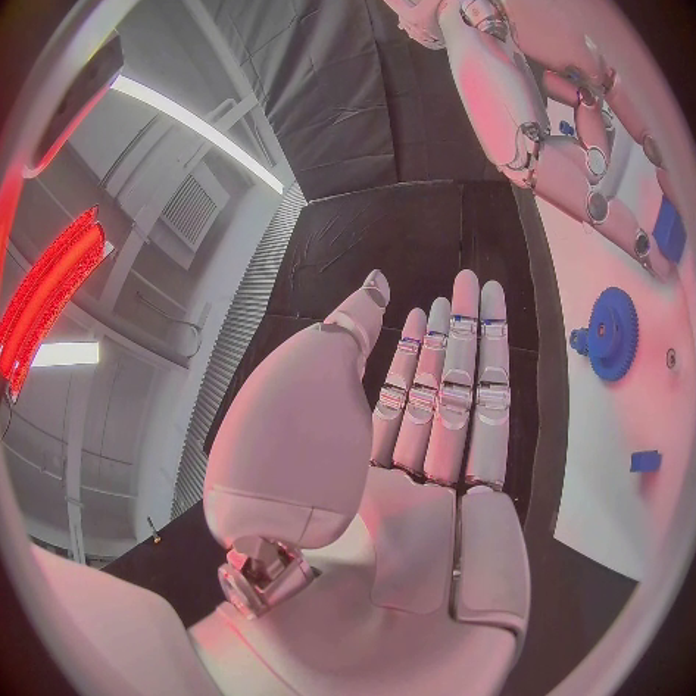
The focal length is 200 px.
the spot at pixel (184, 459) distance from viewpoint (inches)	44
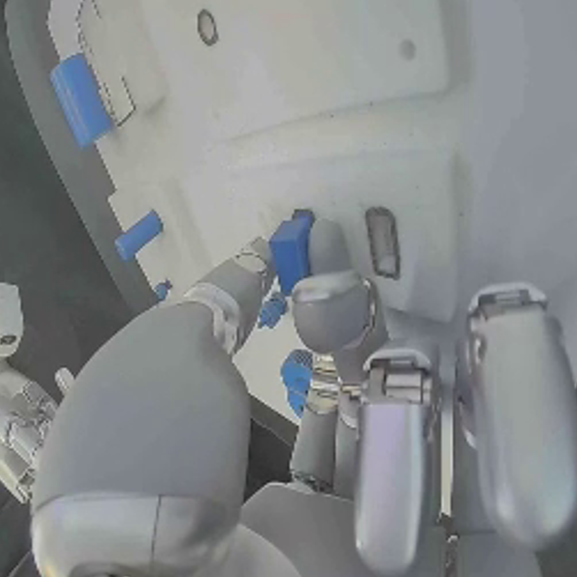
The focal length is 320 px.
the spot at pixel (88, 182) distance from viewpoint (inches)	16
